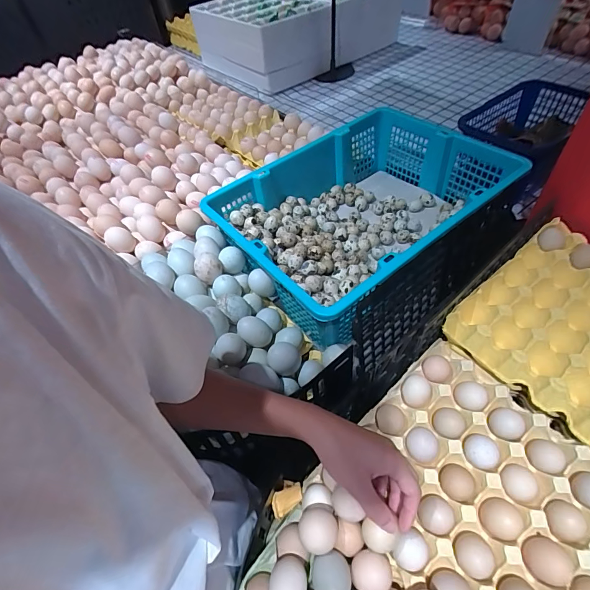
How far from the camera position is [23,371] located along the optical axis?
6.72 inches

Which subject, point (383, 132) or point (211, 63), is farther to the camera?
point (211, 63)

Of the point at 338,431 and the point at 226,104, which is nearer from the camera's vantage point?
the point at 338,431

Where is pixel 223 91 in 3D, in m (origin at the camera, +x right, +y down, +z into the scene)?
(-0.218, -0.617, 1.105)

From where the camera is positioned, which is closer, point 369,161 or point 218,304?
point 218,304

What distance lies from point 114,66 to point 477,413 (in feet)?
4.517

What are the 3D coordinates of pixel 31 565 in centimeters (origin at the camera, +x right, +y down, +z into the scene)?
(-11.4, 11.7, 15.7)

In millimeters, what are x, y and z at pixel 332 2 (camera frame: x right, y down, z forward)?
(108, -838, 1042)

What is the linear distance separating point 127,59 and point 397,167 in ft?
3.295

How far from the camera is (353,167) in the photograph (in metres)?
0.848

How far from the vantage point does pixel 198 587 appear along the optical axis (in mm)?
273

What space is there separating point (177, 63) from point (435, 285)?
111.1 cm

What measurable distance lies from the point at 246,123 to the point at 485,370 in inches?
34.19

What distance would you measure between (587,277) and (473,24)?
1.316 meters

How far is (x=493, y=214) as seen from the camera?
2.127ft

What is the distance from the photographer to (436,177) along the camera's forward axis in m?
0.774

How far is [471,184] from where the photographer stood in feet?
2.352

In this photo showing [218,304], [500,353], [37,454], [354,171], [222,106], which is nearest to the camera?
[37,454]

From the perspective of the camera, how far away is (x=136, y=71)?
1.130 m

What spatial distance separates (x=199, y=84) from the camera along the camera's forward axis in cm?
117.8

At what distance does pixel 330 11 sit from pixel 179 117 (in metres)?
0.540

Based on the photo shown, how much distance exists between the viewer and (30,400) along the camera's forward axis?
0.561 feet

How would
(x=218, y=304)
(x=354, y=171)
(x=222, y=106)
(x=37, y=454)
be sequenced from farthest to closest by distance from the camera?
(x=222, y=106) > (x=354, y=171) > (x=218, y=304) > (x=37, y=454)
